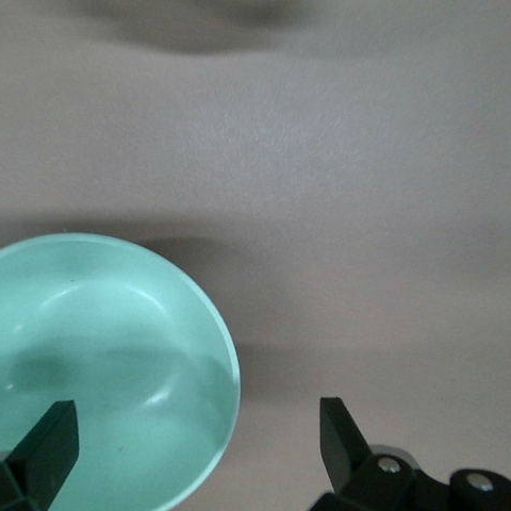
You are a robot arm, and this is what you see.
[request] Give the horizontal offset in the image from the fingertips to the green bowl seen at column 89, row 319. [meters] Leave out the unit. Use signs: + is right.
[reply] -0.06
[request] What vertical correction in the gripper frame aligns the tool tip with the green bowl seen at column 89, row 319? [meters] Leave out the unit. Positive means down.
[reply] -0.02
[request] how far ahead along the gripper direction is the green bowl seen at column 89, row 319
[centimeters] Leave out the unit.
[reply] 5
